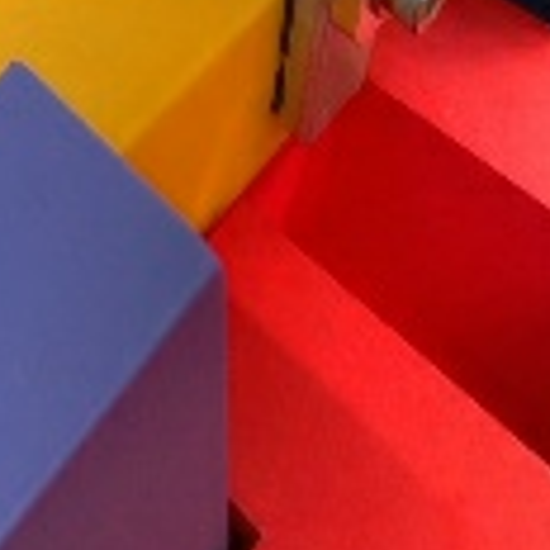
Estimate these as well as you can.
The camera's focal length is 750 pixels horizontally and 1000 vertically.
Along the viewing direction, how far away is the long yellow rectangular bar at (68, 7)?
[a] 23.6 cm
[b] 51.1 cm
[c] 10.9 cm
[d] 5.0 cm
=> [c]
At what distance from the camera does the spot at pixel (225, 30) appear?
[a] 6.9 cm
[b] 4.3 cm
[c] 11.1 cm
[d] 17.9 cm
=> [c]
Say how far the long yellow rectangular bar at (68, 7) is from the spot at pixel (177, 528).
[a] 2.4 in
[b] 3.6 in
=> [a]
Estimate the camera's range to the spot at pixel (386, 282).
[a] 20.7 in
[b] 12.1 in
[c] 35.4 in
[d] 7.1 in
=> [d]
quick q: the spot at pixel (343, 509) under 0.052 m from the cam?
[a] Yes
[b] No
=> [b]
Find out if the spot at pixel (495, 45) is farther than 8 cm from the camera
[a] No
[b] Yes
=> [b]
